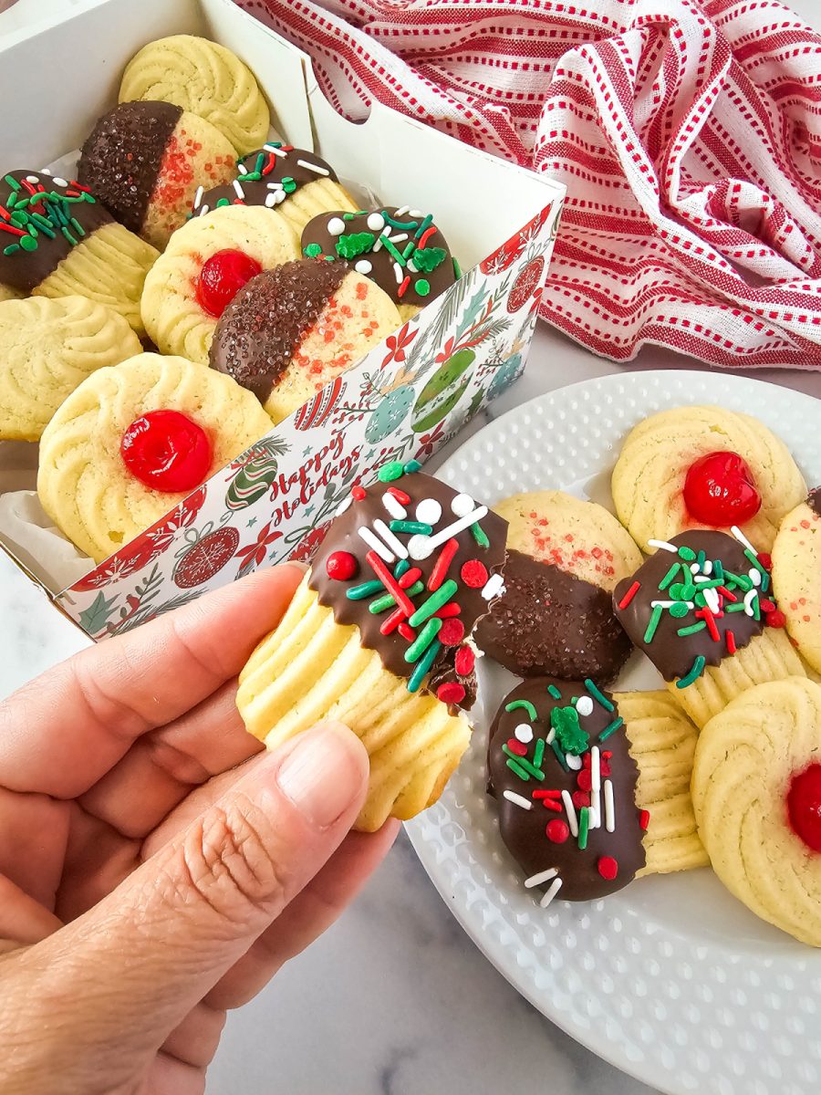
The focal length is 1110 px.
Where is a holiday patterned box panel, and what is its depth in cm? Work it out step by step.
Location: (332, 444)
Endpoints: (91, 633), (559, 213)
Span in the image = √((559 - 91)² + (633 - 213)²) = 629 px
True span ≈ 15.2 cm
Distance from the camera = focal length · true span / span in the image = 1110 · 15.2 / 629 = 26.8 cm
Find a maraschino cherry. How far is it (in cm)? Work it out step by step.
Location: (166, 451)
Endpoints: (122, 433), (209, 467)
Span in the image = √((209 - 122)² + (467 - 433)²) = 93 px
True span ≈ 2.2 cm
Distance from the camera = focal length · true span / span in the image = 1110 · 2.2 / 93 = 26.3 cm
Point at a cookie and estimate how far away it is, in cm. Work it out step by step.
Location: (384, 635)
Endpoints: (358, 826), (427, 477)
Span in the image = √((427 - 358)² + (826 - 477)²) = 356 px
True span ≈ 6.3 cm
Distance from the camera = focal length · true span / span in the image = 1110 · 6.3 / 356 = 19.6 cm
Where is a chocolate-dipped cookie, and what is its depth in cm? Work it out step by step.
Location: (592, 787)
Endpoints: (526, 681), (645, 871)
Span in the image = √((645 - 526)² + (871 - 681)²) = 224 px
True span ≈ 5.1 cm
Distance from the camera = focal length · true span / span in the image = 1110 · 5.1 / 224 = 25.3 cm
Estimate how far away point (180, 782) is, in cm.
24.7
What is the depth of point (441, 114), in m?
0.340
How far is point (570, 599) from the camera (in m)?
0.277
